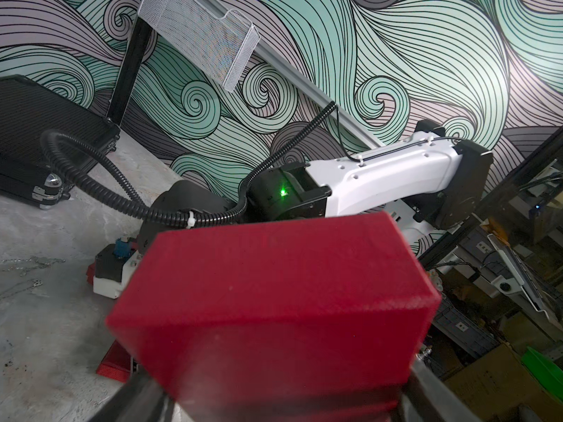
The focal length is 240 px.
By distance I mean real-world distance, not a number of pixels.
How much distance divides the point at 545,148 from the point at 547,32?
0.23 meters

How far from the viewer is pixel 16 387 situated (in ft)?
0.76

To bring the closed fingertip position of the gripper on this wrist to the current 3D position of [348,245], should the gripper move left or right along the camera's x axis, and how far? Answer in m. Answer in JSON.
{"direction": "right", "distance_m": 0.021}

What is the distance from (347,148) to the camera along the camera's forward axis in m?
0.67

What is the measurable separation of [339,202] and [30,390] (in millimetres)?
364

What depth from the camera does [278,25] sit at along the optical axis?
60.5 centimetres

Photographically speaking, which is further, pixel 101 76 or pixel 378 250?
pixel 101 76

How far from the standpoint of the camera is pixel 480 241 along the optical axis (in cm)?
67.8

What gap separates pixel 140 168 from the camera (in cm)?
62.6

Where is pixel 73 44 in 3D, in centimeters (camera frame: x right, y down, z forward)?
(-49.2, -37.0, 56.0)

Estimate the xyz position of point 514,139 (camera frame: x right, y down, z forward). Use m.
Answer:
(0.567, -0.162, 0.586)

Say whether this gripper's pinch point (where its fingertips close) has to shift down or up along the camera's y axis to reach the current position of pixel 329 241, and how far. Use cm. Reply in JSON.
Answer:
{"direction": "up", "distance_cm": 4.4}

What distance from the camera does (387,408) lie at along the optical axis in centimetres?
8.1

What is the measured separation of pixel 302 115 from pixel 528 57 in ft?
1.68

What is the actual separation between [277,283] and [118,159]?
69.0cm

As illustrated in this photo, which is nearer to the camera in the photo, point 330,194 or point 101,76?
point 330,194

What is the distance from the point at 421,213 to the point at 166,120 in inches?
28.73

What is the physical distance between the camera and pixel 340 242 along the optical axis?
71 mm

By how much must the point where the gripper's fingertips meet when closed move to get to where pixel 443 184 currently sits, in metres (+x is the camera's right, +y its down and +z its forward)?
(0.211, -0.085, 0.216)

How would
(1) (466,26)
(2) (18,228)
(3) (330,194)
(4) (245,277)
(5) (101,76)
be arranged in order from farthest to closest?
1. (5) (101,76)
2. (1) (466,26)
3. (2) (18,228)
4. (3) (330,194)
5. (4) (245,277)

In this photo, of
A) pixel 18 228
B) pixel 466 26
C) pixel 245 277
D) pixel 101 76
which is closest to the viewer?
pixel 245 277

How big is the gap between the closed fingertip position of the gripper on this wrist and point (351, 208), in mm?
194

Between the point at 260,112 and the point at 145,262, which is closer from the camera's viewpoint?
the point at 145,262

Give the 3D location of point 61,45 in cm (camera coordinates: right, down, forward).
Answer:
(-50.4, -35.5, 54.1)

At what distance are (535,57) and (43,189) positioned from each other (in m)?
0.98

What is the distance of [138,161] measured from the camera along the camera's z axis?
0.64 metres

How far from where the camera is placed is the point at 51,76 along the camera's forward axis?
1.856 feet
